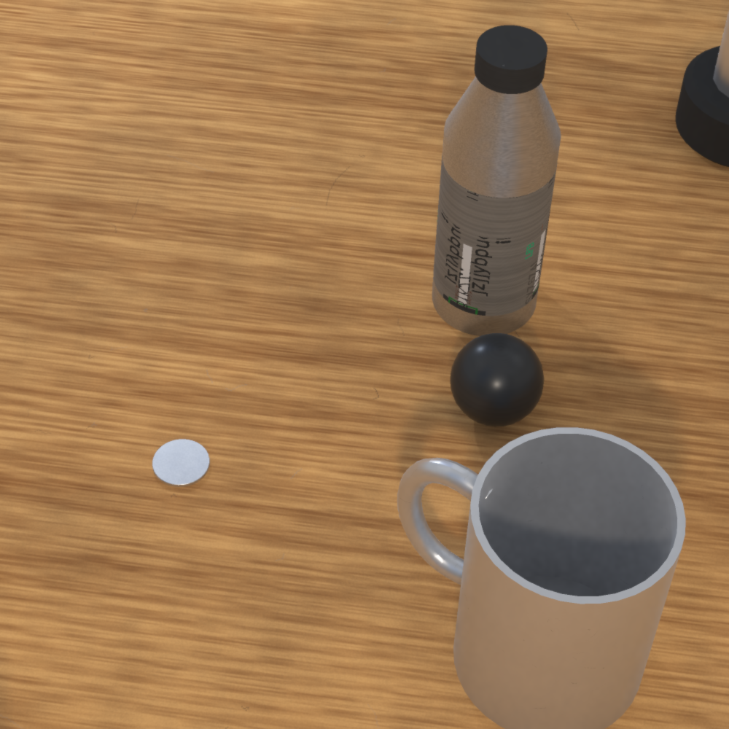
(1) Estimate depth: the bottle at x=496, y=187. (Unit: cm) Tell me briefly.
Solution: About 69.2 centimeters.
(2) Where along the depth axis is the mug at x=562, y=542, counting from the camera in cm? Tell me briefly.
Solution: The depth is 65.3 centimeters.
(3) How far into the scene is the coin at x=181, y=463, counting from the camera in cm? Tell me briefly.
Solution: The coin at x=181, y=463 sits about 71.1 centimeters away.
